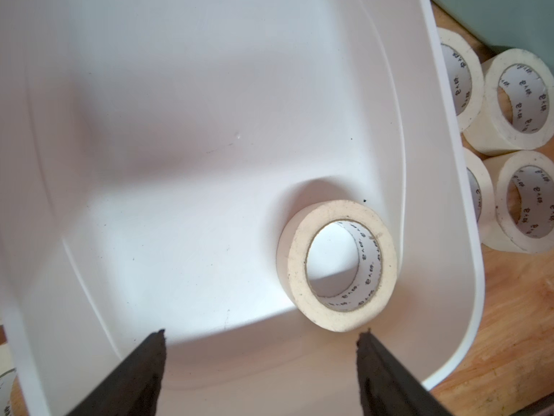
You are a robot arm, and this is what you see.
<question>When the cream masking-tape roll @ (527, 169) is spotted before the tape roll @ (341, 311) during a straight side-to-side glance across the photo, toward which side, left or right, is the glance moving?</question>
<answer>left</answer>
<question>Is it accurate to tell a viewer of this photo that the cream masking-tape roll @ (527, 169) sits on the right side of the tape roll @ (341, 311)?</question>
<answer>yes</answer>
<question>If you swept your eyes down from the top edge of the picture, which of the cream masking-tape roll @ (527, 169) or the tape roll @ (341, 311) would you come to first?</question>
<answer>the cream masking-tape roll</answer>
